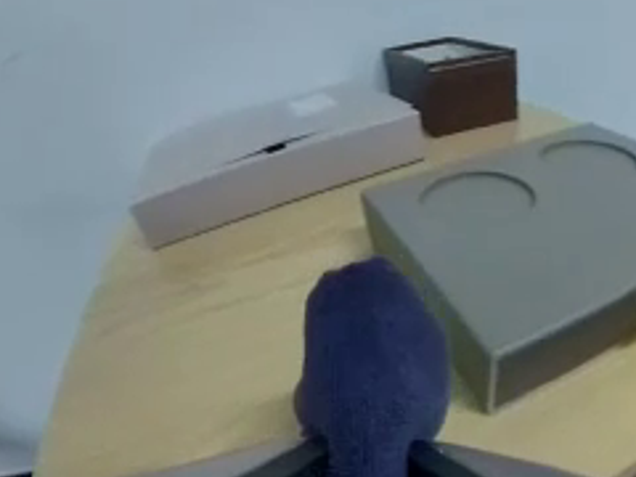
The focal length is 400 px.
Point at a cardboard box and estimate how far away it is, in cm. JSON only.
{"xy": [242, 162], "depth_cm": 38.7}
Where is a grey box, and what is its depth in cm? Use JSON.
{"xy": [568, 242], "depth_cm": 22.2}
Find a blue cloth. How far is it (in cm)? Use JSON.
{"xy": [372, 393], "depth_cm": 10.1}
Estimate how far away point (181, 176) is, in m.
0.387
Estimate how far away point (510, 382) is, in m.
0.182
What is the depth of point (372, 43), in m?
0.600
